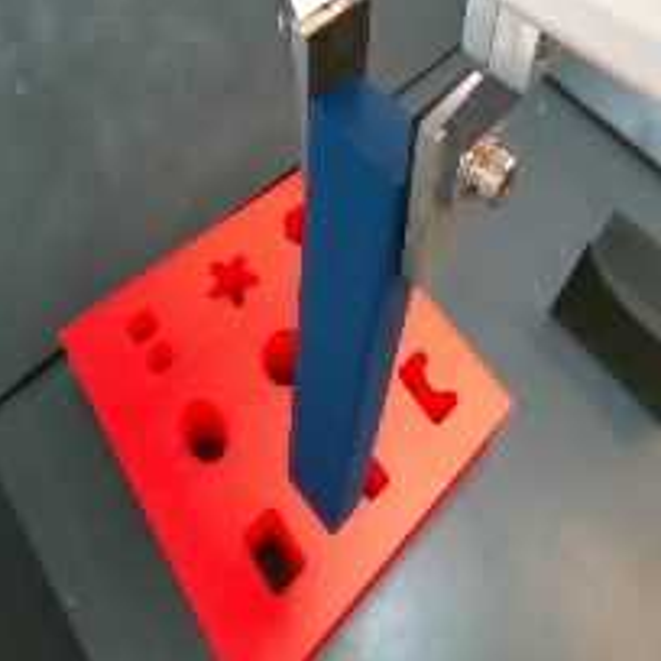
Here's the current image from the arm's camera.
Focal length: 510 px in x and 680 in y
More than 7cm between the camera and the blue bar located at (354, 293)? yes
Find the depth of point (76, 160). 38.8cm
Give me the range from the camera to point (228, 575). 30.1cm
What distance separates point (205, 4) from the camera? 43.4cm
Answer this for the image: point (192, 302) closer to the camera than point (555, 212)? yes
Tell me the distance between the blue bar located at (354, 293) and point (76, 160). 32.3cm
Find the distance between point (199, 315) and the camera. 37.1cm
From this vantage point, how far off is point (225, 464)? 32.8cm
